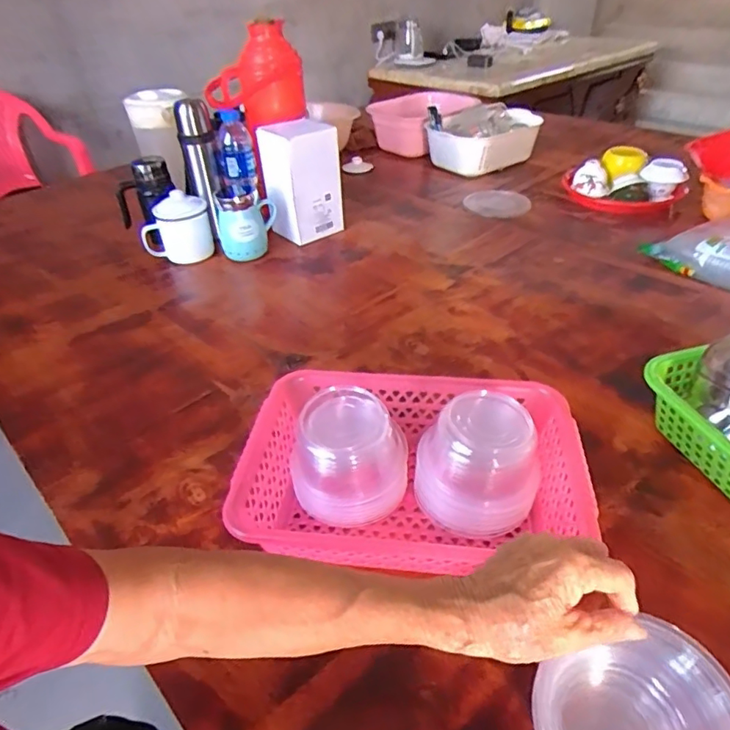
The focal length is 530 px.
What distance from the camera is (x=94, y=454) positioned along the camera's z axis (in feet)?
2.000

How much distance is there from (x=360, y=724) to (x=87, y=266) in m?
0.931

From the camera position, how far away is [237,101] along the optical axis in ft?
3.505

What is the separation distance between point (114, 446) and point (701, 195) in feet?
3.955

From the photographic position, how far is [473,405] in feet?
1.663

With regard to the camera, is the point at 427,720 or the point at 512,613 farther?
the point at 427,720

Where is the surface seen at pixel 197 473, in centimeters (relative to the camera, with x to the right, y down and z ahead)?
(-18.5, 12.0, 58.9)

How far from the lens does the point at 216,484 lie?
0.575 metres

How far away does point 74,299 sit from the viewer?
89.7 centimetres

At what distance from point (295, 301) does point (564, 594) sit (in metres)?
0.649

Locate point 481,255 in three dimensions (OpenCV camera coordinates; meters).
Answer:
(0.212, -0.199, 0.968)

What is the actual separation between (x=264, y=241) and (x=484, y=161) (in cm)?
64.8

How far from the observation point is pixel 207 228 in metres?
1.017

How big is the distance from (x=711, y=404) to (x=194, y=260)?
89.1cm

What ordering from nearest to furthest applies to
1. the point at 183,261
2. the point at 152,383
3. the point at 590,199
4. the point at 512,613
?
the point at 512,613 < the point at 152,383 < the point at 183,261 < the point at 590,199

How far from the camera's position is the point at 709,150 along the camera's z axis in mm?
1072

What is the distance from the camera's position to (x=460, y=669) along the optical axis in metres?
0.412

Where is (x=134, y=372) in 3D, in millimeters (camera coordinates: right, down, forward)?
(-319, 11, 736)

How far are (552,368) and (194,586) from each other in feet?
1.733

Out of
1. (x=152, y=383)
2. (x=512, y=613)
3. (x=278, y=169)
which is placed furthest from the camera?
(x=278, y=169)

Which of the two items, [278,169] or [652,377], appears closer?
[652,377]

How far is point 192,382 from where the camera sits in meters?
0.711

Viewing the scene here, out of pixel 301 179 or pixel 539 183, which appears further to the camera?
pixel 539 183
